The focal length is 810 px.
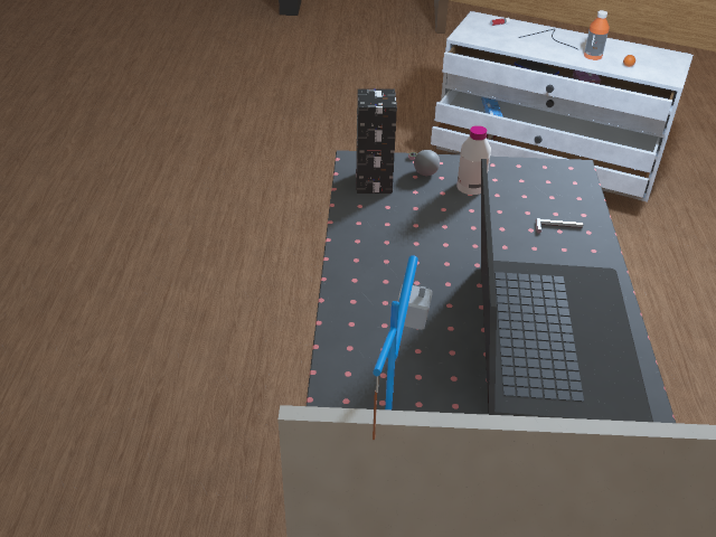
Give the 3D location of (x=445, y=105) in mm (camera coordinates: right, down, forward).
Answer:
(312, -579, 2869)

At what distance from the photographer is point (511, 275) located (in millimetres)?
1322

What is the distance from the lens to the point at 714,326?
2.419 metres

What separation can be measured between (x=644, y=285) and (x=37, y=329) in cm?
185.9

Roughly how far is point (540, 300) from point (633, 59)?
1702mm

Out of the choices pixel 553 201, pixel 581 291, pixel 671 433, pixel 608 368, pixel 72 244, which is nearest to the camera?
pixel 671 433

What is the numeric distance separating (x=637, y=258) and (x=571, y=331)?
154.7 centimetres

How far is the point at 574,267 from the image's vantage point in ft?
4.401

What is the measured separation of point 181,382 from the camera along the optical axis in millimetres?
2217

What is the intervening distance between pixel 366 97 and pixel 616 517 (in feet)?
2.634

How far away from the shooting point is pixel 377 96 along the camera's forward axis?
55.94 inches

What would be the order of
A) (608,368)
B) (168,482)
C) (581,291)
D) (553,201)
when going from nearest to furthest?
1. (608,368)
2. (581,291)
3. (553,201)
4. (168,482)

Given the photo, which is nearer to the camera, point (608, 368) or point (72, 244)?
point (608, 368)

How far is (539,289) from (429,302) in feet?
0.958

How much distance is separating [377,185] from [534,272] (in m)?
0.345

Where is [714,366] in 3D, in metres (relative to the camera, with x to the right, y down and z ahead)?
(1.014, 0.279, 2.295)

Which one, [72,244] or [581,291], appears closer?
[581,291]

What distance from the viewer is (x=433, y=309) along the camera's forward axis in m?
1.278

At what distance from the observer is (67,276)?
99.84 inches

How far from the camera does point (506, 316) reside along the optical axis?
1250 millimetres

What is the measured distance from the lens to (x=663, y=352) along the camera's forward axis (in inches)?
91.79

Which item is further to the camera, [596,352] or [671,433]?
[596,352]

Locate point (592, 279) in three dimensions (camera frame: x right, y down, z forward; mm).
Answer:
(384, 17, 1321)
